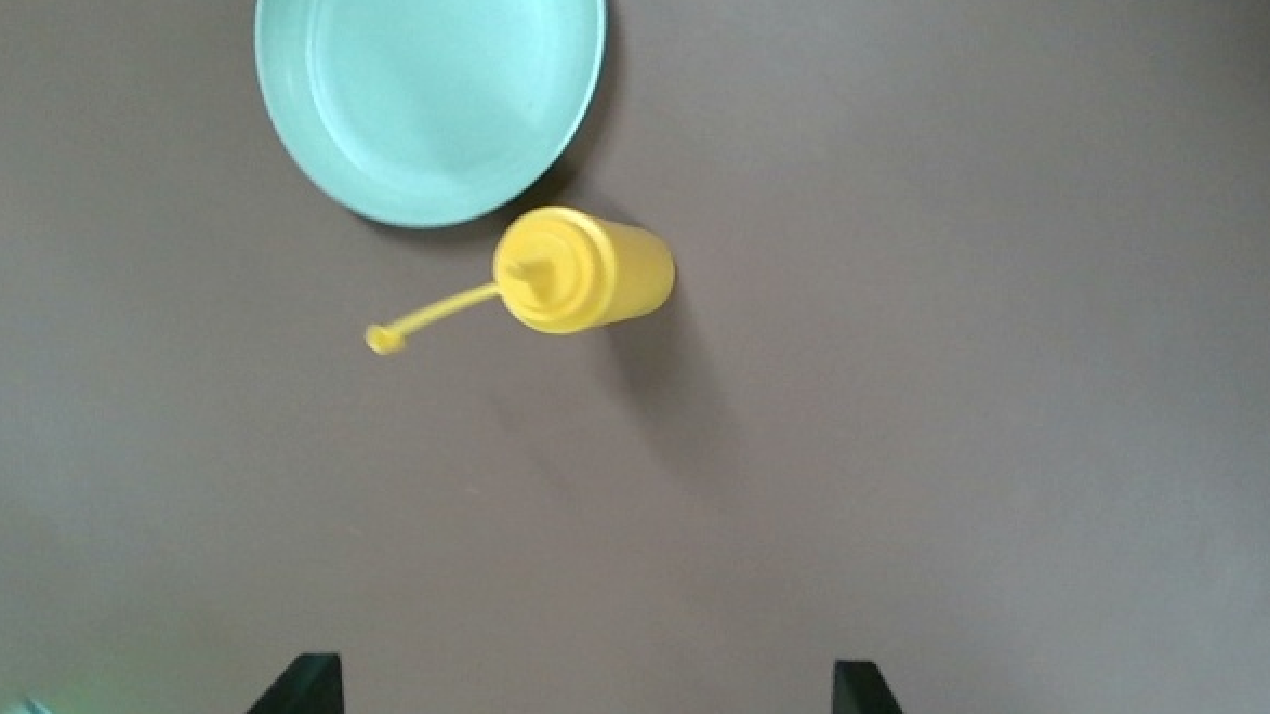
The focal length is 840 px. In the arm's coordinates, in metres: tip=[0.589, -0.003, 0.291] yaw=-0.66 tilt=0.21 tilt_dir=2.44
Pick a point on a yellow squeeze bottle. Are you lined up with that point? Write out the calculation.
Yellow squeeze bottle: at (570, 271)
Where the gripper would land: (740, 428)
Gap right in the image ≈ -0.048 m
Gap up in the image ≈ 0.081 m
Image right, in the arm's axes = (cos(yaw), sin(yaw)) = (cos(-0.66), sin(-0.66)) = (0.790, -0.613)
Image up, in the arm's axes = (-sin(yaw), cos(yaw)) = (0.613, 0.790)
Move = gap right · image right + gap up · image up = -0.048 · (0.790, -0.613) + 0.081 · (0.613, 0.790) = (0.012, 0.093) m
Goal = tip + move = (0.589, -0.003) + (0.012, 0.093) = (0.601, 0.090) m
Distance to move = √(0.012² + 0.093²) = 0.094 m
Lined up (within 0.02 m)? 0.094 ≥ 0.02, so no
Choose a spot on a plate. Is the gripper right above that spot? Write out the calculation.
Plate: at (431, 7)
Where the gripper would land: (740, 428)
Gap right in the image ≈ -0.165 m
Gap up in the image ≈ 0.226 m
Image right, in the arm's axes = (cos(yaw), sin(yaw)) = (cos(-0.66), sin(-0.66)) = (0.790, -0.613)
Image up, in the arm's axes = (-sin(yaw), cos(yaw)) = (0.613, 0.790)
Move = gap right · image right + gap up · image up = -0.165 · (0.790, -0.613) + 0.226 · (0.613, 0.790) = (0.008, 0.280) m
Goal = tip + move = (0.589, -0.003) + (0.008, 0.280) = (0.597, 0.277) m
Distance to move = √(0.008² + 0.280²) = 0.280 m
Lined up (within 0.02 m)? 0.280 ≥ 0.02, so no
